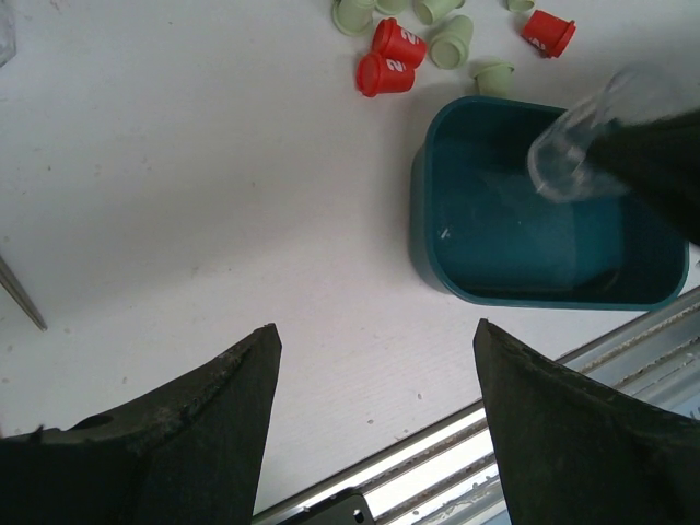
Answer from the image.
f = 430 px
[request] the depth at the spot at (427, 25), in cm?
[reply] 41 cm
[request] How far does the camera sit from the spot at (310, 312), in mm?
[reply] 354 mm
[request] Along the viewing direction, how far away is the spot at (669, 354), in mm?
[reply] 434 mm
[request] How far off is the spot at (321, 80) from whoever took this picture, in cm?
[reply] 38 cm
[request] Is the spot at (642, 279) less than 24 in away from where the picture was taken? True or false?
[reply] true
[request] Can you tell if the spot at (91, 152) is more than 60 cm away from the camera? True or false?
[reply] false
